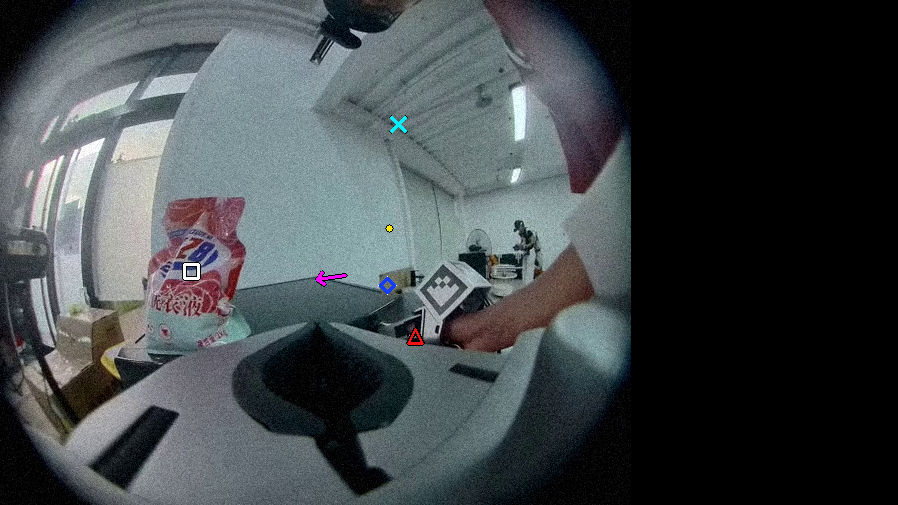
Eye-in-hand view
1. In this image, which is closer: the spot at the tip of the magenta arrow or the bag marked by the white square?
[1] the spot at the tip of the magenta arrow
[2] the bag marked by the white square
2
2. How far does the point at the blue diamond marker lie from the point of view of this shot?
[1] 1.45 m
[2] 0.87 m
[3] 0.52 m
1
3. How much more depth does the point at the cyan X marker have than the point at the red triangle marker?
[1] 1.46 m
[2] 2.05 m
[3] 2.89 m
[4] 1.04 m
1
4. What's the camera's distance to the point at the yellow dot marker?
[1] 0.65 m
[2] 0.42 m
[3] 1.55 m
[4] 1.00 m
3
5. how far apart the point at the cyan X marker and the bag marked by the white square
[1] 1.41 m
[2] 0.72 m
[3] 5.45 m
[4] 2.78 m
4
